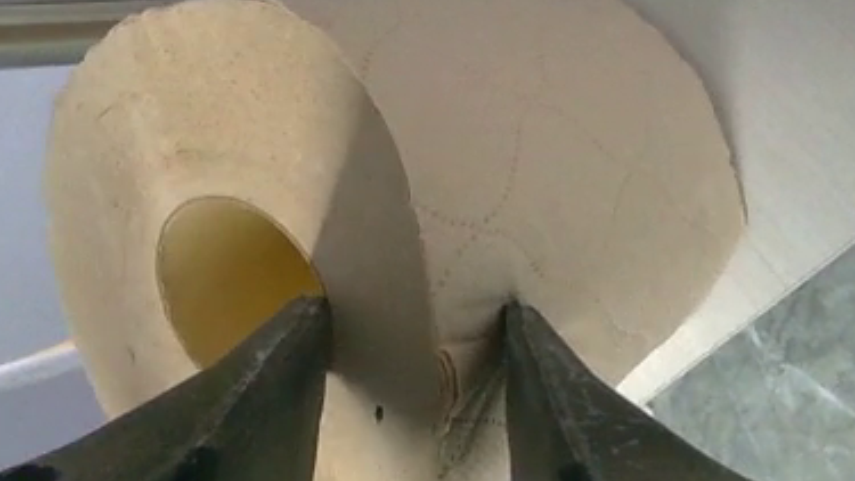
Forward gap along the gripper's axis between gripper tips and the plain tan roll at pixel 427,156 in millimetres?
11
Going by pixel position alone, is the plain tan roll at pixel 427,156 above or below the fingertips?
above
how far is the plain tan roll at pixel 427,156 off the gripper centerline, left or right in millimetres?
left by 5
